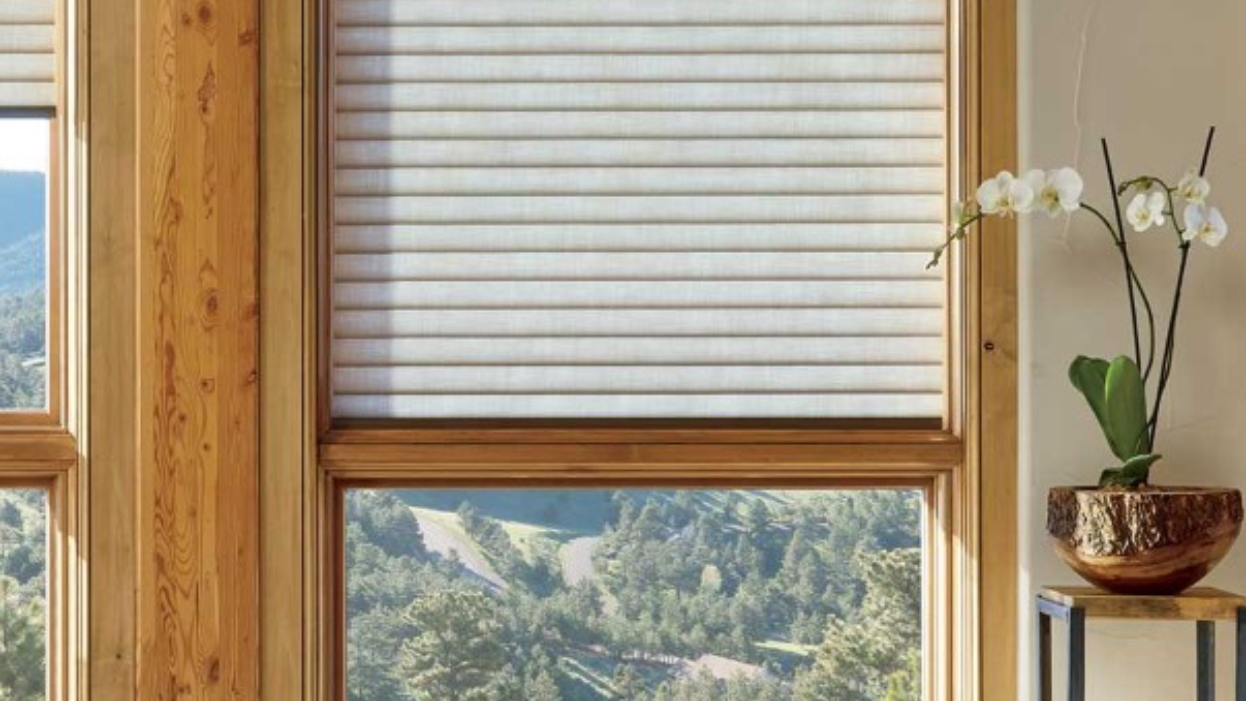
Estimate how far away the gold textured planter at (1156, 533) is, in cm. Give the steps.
Endpoints: (1045, 529), (1242, 529)
True size ≈ 31.5 cm
Size in pixels = 1242 − 1045 = 197 px
Focal length ≈ 2110 px
Depth = focal length × true size / size in pixels = 2110 × 31.5 / 197 = 337.4 cm
